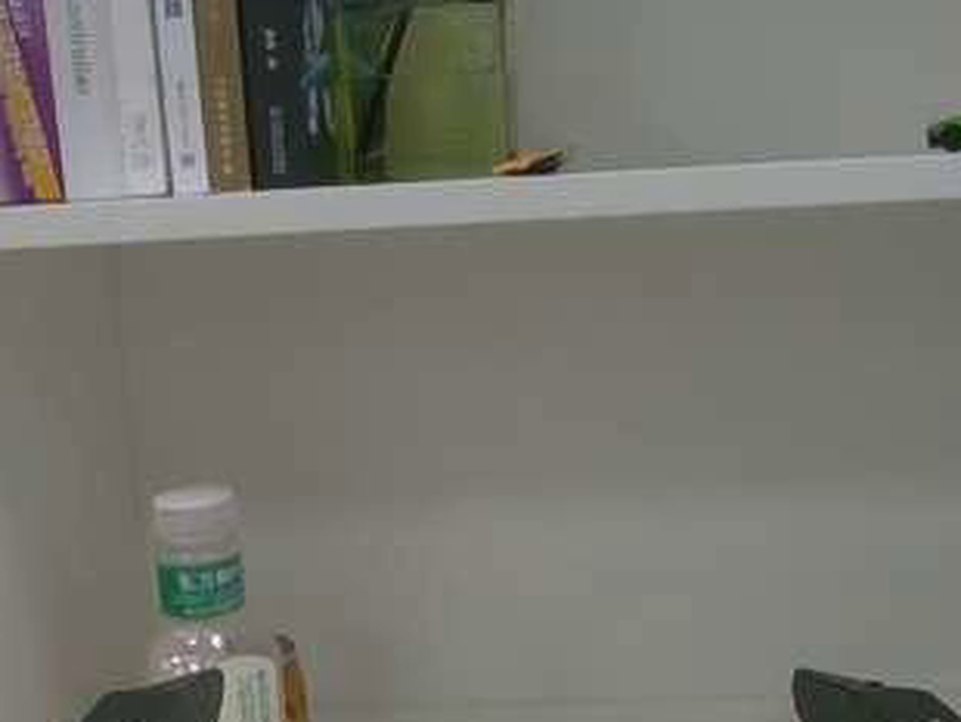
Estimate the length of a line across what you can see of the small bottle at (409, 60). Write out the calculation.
True span ≈ 8.7 cm
Edge pixels: (336, 64), (506, 57)
Span in the image = sqrt((506 - 336)^2 + (64 - 57)^2) = 170 px
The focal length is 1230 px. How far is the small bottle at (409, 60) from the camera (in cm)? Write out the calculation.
Depth = focal length * true span / span in the image = 1230 * 8.7 / 170 = 62.9 cm
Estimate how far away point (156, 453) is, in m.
0.79
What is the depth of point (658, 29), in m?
0.72
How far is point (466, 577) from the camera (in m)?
0.80
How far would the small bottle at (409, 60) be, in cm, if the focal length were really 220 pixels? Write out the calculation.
Depth = focal length * true span / span in the image = 220 * 8.7 / 170 = 11.3 cm
